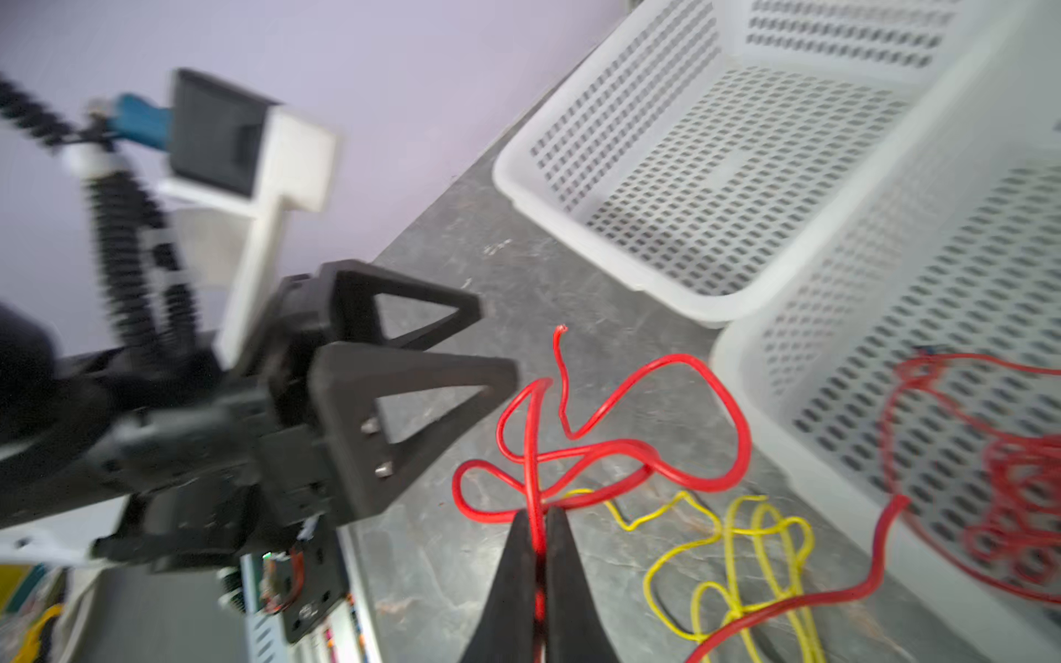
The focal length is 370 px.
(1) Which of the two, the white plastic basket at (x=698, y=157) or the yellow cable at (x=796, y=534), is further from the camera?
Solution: The white plastic basket is further.
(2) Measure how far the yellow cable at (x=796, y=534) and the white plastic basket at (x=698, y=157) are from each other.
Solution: About 31.9 centimeters.
